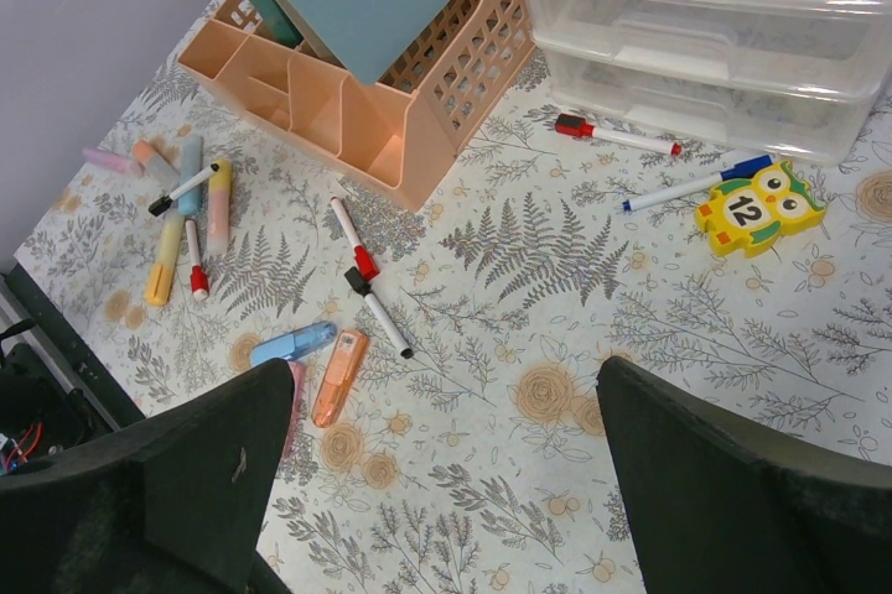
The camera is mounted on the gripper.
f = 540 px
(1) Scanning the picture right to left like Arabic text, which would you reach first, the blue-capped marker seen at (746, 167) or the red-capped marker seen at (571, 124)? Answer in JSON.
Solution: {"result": "the blue-capped marker"}
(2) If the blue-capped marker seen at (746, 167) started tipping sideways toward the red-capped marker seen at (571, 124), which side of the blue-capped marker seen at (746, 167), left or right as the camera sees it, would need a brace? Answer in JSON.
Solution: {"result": "left"}
